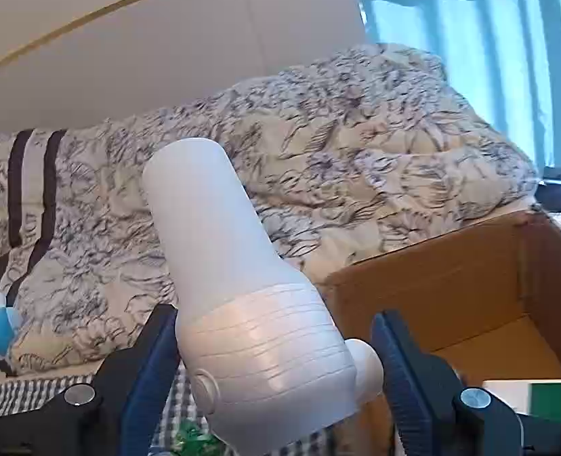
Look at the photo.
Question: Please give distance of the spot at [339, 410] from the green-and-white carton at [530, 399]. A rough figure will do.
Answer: About 26 centimeters

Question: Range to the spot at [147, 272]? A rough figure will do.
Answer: About 65 centimeters

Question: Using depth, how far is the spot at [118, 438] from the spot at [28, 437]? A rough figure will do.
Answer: About 2 centimeters

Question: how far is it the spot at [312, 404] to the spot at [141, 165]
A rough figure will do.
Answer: About 86 centimeters

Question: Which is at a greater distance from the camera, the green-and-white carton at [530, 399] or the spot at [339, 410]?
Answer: The green-and-white carton at [530, 399]

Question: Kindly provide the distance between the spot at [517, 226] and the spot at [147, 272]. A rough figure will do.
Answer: About 54 centimeters

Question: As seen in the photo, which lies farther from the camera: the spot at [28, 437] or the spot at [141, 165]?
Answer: The spot at [141, 165]

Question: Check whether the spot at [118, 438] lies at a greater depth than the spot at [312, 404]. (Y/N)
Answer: N

